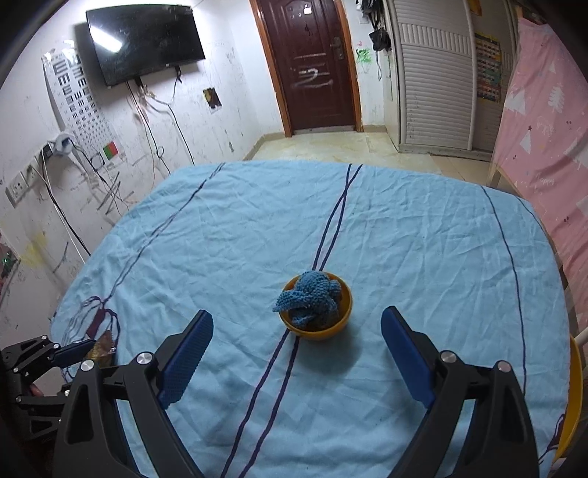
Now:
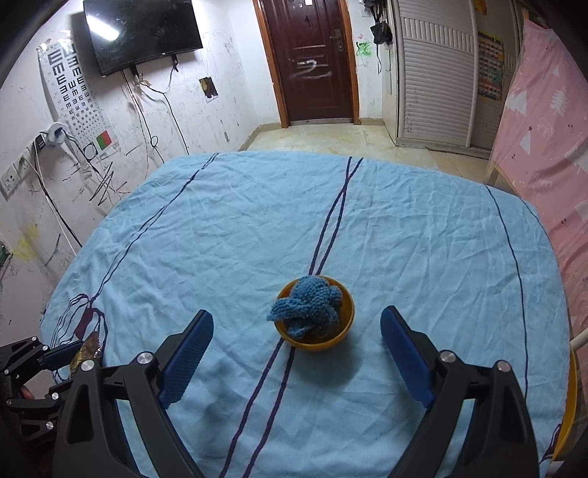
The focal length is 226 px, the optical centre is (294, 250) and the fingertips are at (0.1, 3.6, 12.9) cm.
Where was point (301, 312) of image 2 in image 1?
[303, 302]
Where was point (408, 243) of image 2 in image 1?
[404, 242]
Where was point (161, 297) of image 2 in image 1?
[173, 296]
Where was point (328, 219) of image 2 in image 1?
[329, 222]
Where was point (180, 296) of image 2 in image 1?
[192, 295]
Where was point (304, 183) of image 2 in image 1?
[307, 189]
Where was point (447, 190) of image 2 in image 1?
[442, 191]
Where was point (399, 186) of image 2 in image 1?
[396, 190]
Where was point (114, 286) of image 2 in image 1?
[127, 288]
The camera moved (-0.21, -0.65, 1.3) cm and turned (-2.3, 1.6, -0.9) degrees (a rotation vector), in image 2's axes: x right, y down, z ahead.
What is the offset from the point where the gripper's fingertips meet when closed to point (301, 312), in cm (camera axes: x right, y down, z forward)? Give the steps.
In image 1: (303, 302)
Lens distortion: small
With the camera's turn undone = (303, 302) rotated by (2.3, -1.6, 0.9) degrees = (296, 293)
Shift in y = 293 − 312 = -19 px
Pixels from centre = 293 − 250 = 43 px
Depth = (focal length × move down − pixels from centre × move ahead) ÷ shift = (226 × (-0.65) − 43 × 1.3) ÷ (-19) = (-146.9 − 55.9) ÷ (-19) = -202.8 ÷ (-19) = 10.7 cm
Right of the camera = (x − centre x) × depth ÷ focal length = (301 − 294) × 10.7 ÷ 226 = 0.3 cm
Down from the camera = (y − centre y) × depth ÷ focal length = (312 − 250) × 10.7 ÷ 226 = 2.9 cm
From the fingertips = (right, down, depth) − fingertips = (0.3, 2.9, 10.7) − (0.1, 3.6, 12.9) = (0.2, -0.7, -2.2) cm
Between the fingers? maybe
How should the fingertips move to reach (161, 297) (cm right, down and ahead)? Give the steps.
In image 1: (173, 296)
Lens distortion: large, but it mostly cancels out here
With the camera's turn undone = (173, 296) rotated by (2.3, -1.6, 0.9) degrees = (165, 285)
Shift in y = 285 − 297 = -12 px
Pixels from centre = 285 − 250 = 35 px
Depth = (focal length × move down − pixels from centre × move ahead) ÷ shift = (226 × (-0.65) − 35 × 1.3) ÷ (-12) = (-146.9 − 45.5) ÷ (-12) = -192.4 ÷ (-12) = 16.0 cm
Right of the camera ≈ -11.0 cm
Down from the camera ≈ 3.8 cm
From the fingertips = (right, down, depth) − fingertips = (-11.0, 3.8, 16.0) − (0.1, 3.6, 12.9) = (-11.1, 0.2, 3.1) cm
Between the fingers? no
